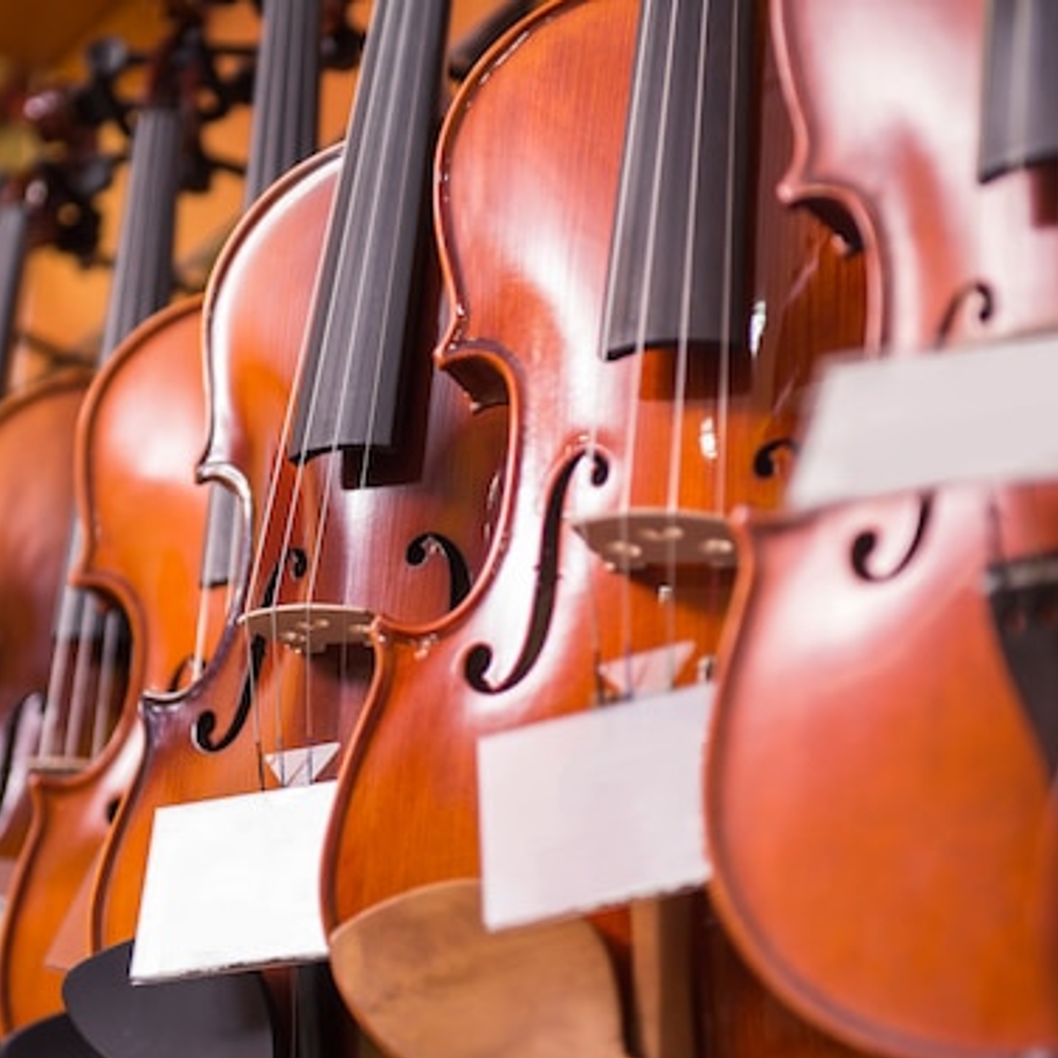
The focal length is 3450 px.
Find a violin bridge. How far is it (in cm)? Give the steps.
Location: (659, 538)
Endpoints: (572, 527), (735, 544)
Size in pixels = √((735 − 572)² + (544 − 527)²) = 164 px
Real size ≈ 3.7 cm
Distance = focal length × real size ÷ size in pixels = 3450 × 3.7 ÷ 164 = 77.8 cm
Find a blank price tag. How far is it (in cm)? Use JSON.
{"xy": [1036, 406], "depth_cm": 67.0}
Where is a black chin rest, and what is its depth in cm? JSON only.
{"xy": [220, 1050], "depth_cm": 85.1}
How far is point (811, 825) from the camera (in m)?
0.684
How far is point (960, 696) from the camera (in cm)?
68.5
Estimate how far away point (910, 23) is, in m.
0.760
